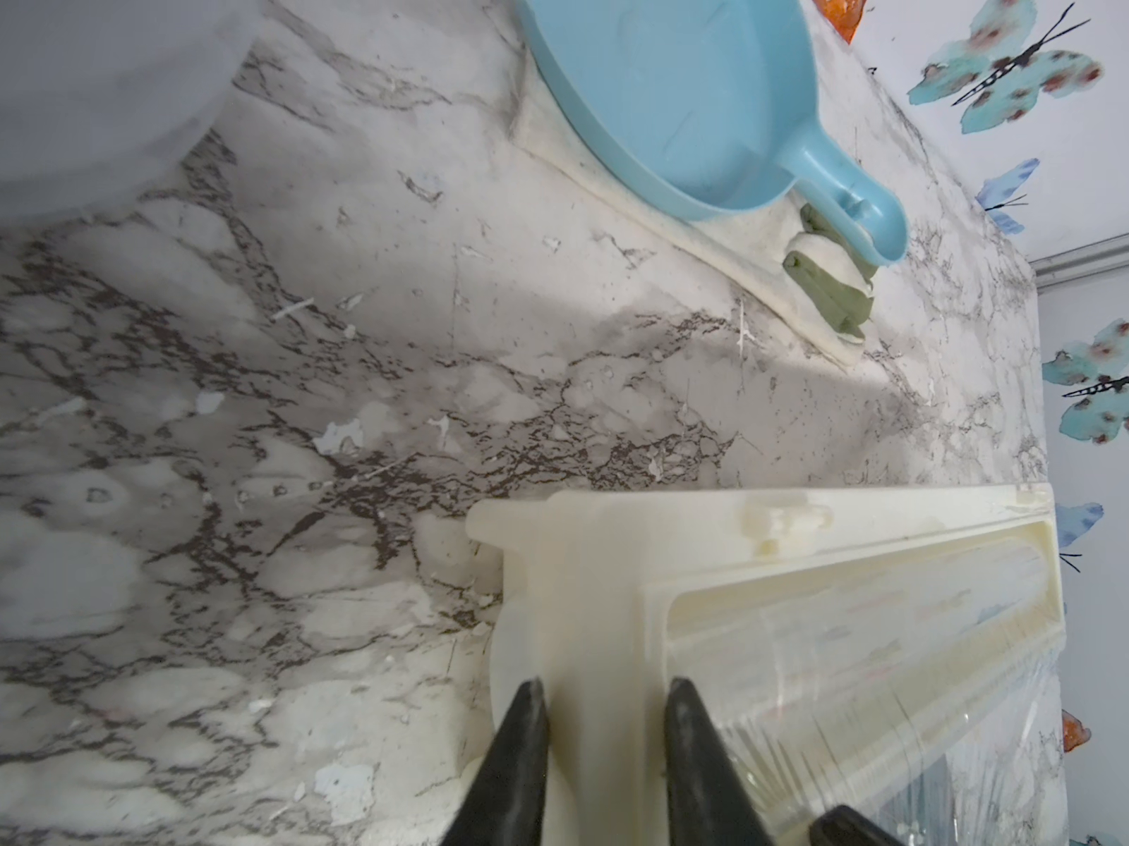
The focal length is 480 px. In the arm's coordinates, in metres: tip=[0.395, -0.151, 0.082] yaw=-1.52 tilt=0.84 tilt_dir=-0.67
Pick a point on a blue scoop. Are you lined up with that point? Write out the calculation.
Blue scoop: pixel (683, 83)
Spot straight below the gripper: (593, 700)
Gap right in the picture ~ 0.088 m
Gap up in the picture ~ 0.211 m
Picture right, in the arm's axes = (cos(yaw), sin(yaw)) = (cos(-1.52), sin(-1.52)) = (0.051, -0.999)
Picture up, in the arm's axes = (-sin(yaw), cos(yaw)) = (0.999, 0.051)
Move = gap right * picture right + gap up * picture up = 0.088 * (0.051, -0.999) + 0.211 * (0.999, 0.051) = (0.215, -0.077) m
Target = tip + move = (0.395, -0.151) + (0.215, -0.077) = (0.610, -0.228) m
Distance to move = sqrt(0.215**2 + (-0.077)**2) = 0.228 m
Lined up (within 0.02 m)? 0.228 >= 0.02, so no
